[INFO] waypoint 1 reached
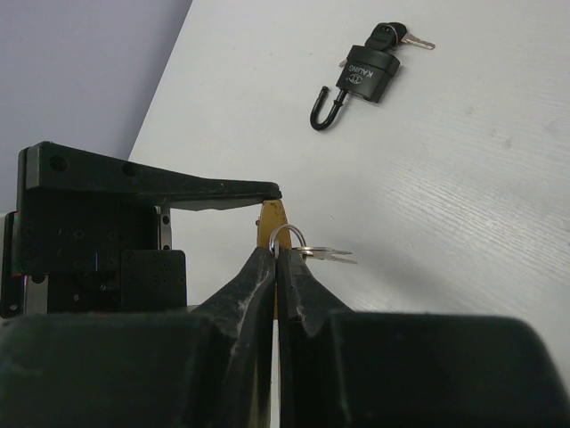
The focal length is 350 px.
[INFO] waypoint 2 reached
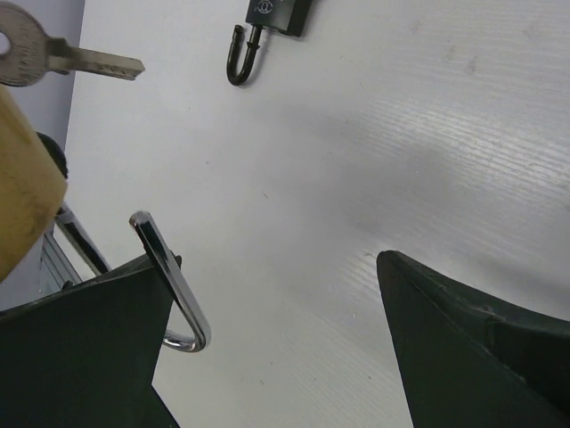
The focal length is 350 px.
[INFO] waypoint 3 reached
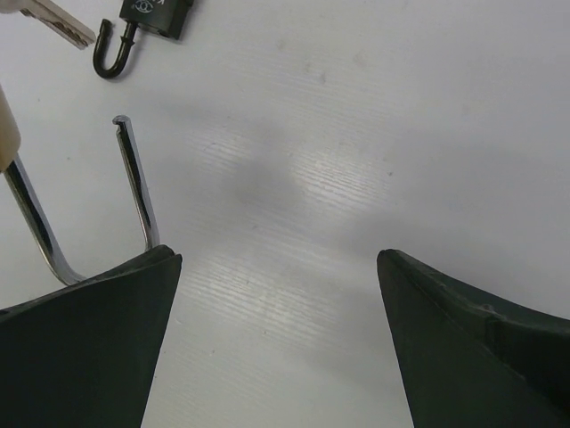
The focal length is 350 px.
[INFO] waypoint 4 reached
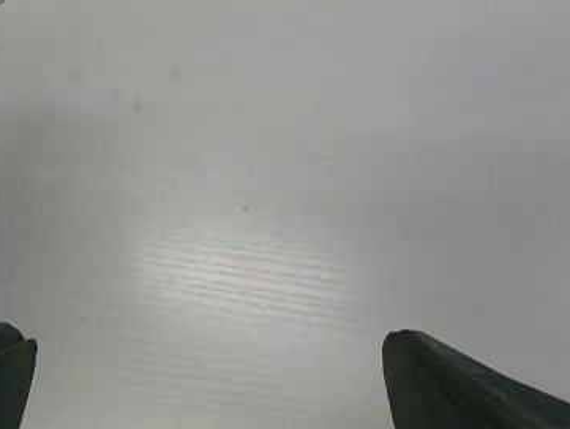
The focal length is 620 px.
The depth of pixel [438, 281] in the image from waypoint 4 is 33.9 cm.
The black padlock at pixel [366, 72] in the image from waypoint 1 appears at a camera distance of 36.6 cm.
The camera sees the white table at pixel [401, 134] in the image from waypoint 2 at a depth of 23.1 cm.
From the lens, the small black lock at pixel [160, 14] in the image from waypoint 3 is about 29.0 cm away.
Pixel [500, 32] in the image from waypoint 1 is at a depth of 31.5 cm.
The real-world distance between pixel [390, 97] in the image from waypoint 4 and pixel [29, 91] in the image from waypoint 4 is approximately 22.6 cm.
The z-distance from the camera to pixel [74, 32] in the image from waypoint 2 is 60.1 cm.
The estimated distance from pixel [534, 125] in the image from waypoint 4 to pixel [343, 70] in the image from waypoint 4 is 10.8 cm.
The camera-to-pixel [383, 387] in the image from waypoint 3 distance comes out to 26.9 cm.
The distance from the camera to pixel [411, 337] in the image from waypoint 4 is 13.5 cm.
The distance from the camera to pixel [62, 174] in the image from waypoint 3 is 33.6 cm.
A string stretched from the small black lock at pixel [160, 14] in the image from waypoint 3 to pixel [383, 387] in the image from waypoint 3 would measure 35.2 cm.
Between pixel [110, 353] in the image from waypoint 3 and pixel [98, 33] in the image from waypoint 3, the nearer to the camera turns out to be pixel [110, 353] in the image from waypoint 3.
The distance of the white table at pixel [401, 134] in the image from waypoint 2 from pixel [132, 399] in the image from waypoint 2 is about 20.7 cm.
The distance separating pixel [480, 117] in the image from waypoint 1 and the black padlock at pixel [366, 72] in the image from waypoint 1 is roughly 12.2 cm.
